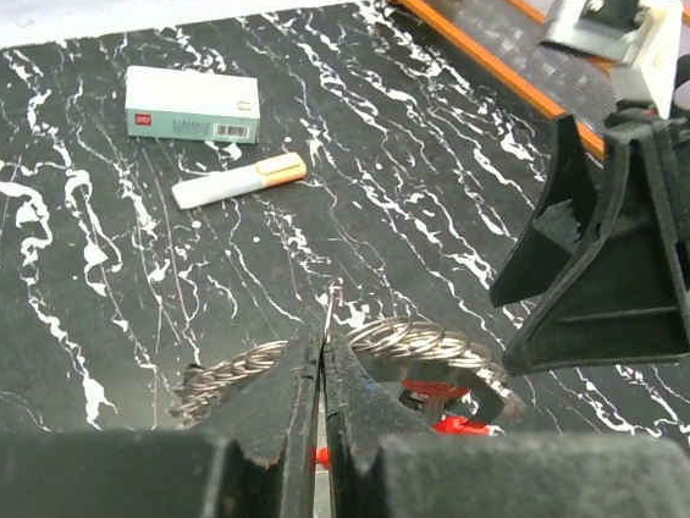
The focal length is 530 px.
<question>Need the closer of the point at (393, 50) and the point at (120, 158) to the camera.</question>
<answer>The point at (120, 158).</answer>
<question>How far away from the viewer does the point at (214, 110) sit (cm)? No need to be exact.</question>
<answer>46cm.</answer>
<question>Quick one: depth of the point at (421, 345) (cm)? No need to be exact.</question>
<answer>15cm.</answer>
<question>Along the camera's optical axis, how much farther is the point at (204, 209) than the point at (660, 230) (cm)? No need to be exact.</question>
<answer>22cm.</answer>
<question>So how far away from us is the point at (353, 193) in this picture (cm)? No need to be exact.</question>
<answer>49cm.</answer>
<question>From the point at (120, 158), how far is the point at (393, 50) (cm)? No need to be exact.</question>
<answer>36cm.</answer>
